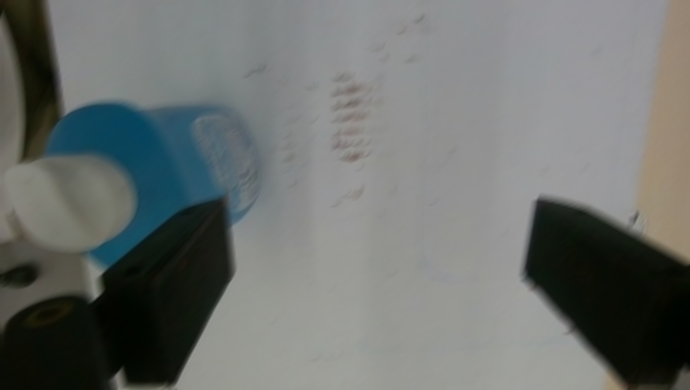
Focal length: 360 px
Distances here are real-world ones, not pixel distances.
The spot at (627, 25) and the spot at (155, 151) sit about 37.4 centimeters from each other.
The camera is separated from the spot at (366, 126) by 30.2 centimeters.
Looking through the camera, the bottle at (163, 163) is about 14.3 centimeters away.
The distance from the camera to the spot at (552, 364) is 35.9 centimeters.
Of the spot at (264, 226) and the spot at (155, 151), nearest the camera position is the spot at (155, 151).
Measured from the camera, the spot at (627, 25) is 29.7 centimeters away.
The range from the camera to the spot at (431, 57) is 29.4 centimeters.
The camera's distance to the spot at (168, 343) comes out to 6.6 centimeters.
